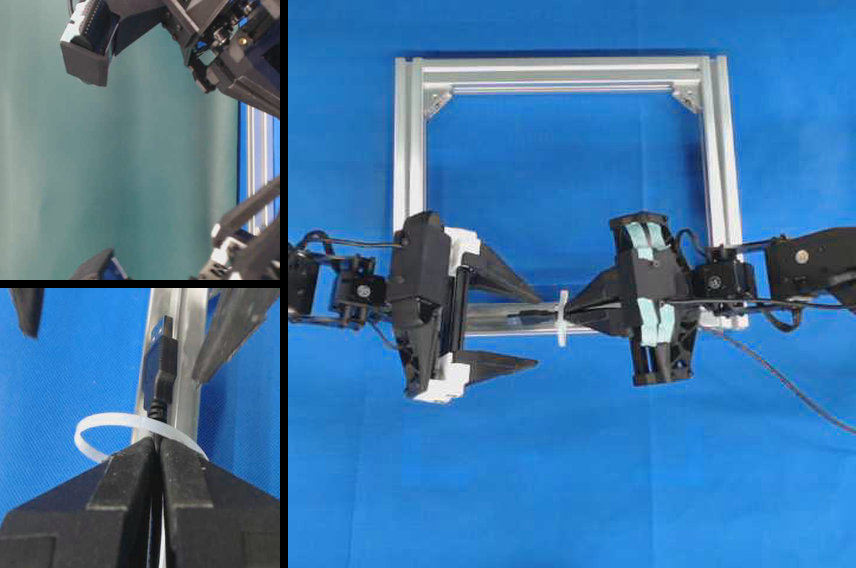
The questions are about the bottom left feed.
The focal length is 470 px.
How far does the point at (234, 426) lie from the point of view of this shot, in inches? 9.7
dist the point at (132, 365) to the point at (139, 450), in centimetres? 13.1
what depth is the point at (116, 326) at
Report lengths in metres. 0.268
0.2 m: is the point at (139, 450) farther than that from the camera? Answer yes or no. no
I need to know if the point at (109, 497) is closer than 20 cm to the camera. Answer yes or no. yes
